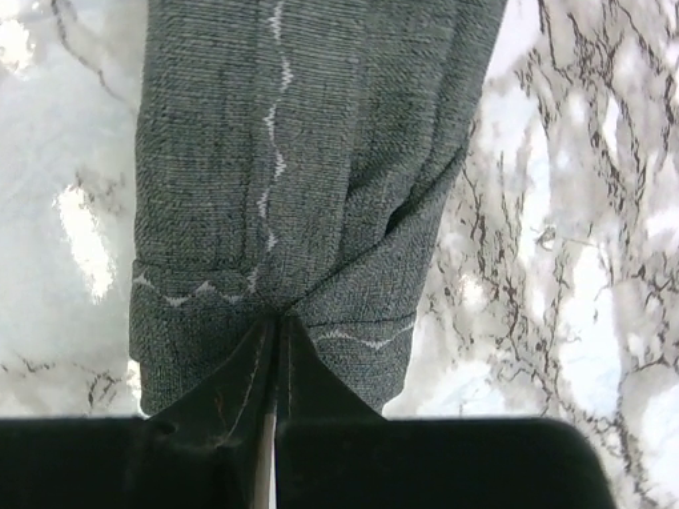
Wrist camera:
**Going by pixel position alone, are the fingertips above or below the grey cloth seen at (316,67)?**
below

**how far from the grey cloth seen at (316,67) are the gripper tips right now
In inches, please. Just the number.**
2.8

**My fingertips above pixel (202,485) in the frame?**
yes

